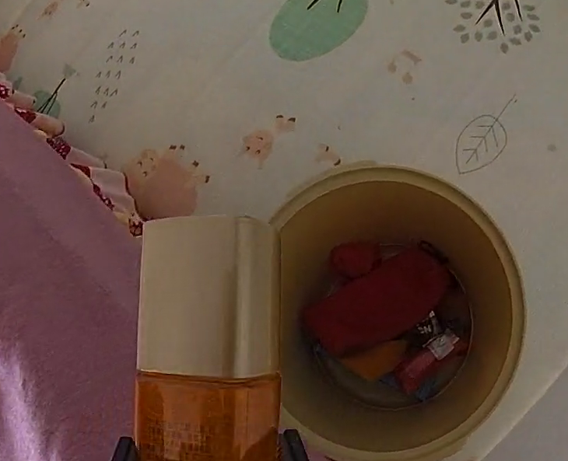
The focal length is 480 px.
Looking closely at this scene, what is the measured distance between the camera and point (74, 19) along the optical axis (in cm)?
104.4

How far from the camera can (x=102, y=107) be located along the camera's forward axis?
937 millimetres

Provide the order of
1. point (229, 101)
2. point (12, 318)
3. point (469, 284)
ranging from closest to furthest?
point (12, 318) → point (469, 284) → point (229, 101)

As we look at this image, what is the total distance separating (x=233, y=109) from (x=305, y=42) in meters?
0.184

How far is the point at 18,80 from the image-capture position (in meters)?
1.052

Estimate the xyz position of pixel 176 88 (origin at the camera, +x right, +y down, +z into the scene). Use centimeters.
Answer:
(-19.9, -28.4, 89.2)

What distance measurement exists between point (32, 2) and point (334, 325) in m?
1.219

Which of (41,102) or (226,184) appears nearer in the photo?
(226,184)

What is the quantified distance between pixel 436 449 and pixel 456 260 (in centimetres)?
28.2

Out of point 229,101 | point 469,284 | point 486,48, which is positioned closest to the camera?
point 469,284

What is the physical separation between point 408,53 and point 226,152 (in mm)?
367

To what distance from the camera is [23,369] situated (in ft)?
0.789

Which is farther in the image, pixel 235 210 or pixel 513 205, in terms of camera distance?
pixel 235 210

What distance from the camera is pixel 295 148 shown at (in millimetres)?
794

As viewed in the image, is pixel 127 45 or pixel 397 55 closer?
pixel 397 55

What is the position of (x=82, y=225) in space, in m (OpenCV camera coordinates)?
(-0.193, -0.010, 0.436)

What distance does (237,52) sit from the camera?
870mm

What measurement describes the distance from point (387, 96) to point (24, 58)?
91.1 cm

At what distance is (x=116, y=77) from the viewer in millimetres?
945

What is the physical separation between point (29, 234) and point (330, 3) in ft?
2.359

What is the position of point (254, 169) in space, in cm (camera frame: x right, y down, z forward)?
(-4.7, -10.4, 80.6)

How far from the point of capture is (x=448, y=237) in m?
0.558

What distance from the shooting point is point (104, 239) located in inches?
17.30
